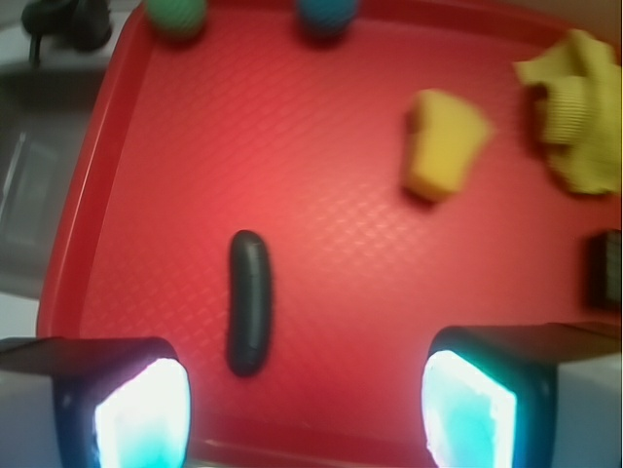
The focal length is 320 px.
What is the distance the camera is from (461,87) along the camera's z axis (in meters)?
0.222

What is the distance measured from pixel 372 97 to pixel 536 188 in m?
0.128

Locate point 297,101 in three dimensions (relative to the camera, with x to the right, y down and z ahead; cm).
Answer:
(0.1, -9.5, 22.2)

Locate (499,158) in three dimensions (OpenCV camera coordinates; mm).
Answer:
(139, -54, 211)

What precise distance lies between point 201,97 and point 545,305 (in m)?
0.269

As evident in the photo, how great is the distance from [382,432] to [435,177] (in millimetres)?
150

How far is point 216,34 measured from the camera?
23.4cm

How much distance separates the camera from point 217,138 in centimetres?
21.8

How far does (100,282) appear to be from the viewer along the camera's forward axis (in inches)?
7.91

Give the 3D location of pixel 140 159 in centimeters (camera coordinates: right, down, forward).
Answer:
(-10.7, -5.4, 21.7)

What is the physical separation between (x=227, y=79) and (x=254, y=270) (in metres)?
0.142

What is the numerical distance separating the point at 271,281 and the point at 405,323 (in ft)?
0.278

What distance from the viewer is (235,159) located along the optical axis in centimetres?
21.5

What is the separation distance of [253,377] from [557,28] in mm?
329

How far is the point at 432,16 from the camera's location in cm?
22.7

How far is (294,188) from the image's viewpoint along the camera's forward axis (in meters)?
0.210

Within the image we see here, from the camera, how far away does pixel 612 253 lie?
17.7cm

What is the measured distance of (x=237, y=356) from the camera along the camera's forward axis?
18.0cm
